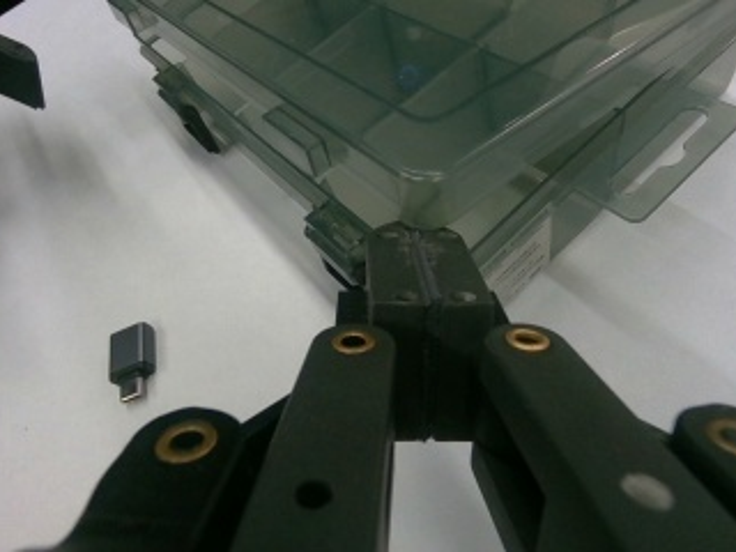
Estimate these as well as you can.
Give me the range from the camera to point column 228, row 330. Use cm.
Roughly 17.1 cm from the viewpoint.

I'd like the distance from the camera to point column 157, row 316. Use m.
Looks like 0.184 m.

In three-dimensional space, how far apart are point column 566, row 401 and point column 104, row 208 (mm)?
approx 225 mm

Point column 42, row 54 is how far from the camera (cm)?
Depth: 33.6 cm.

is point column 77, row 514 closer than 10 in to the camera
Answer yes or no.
Yes

